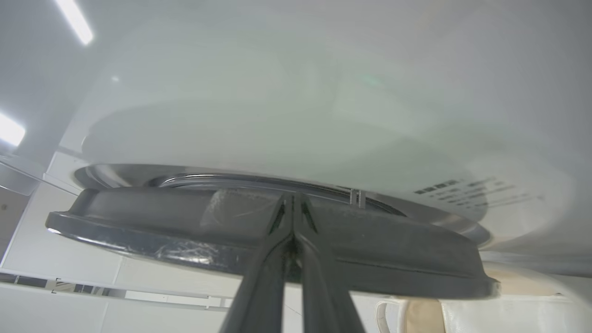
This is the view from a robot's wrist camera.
How far is pixel [499, 322] from pixel [458, 314] in centimeters? Tell me briefly. Roughly 6.2 centimeters in a straight line.
Tell me the distance from the viewpoint to pixel [458, 314]. (Unit: centimeters) Answer in a sentence. Pixel [458, 314] sits about 39.8 centimeters away.
Depth to pixel [499, 322], please. (Unit: centimeters) Answer in a sentence. The camera is 35.8 centimeters from pixel [499, 322].
